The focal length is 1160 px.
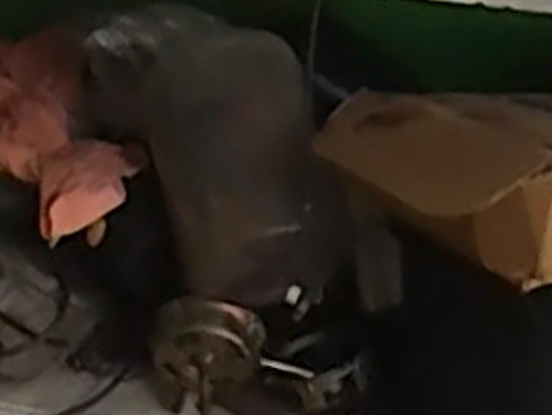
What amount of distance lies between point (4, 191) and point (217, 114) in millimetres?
175

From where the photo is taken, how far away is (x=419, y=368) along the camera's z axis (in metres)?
0.807

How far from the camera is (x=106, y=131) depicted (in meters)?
0.953

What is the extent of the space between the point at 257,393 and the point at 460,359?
0.505 feet

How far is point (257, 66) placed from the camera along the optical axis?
0.884 metres

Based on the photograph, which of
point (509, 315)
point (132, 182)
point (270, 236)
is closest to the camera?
point (509, 315)

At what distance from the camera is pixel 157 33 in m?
0.970

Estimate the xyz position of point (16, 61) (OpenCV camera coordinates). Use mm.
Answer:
(-242, -136, 1070)

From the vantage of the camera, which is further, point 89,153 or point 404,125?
point 89,153

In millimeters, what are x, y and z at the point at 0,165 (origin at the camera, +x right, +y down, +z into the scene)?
(-217, -34, 913)

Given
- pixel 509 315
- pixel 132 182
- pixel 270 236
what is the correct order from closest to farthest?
pixel 509 315 → pixel 270 236 → pixel 132 182

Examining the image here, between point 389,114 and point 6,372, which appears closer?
point 389,114

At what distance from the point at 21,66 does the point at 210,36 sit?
24.5 centimetres

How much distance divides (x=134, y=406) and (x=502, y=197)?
35.6 centimetres

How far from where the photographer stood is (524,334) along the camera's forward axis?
2.435 feet

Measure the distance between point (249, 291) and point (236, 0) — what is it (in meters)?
0.228

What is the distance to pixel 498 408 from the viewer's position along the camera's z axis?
0.789 m

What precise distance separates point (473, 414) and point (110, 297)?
0.991 feet

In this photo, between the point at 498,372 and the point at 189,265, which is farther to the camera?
the point at 189,265

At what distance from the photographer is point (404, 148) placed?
715mm

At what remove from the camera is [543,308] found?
28.28 inches

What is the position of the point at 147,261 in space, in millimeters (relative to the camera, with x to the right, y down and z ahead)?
(-99, 41, 894)

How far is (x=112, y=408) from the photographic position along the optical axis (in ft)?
2.863
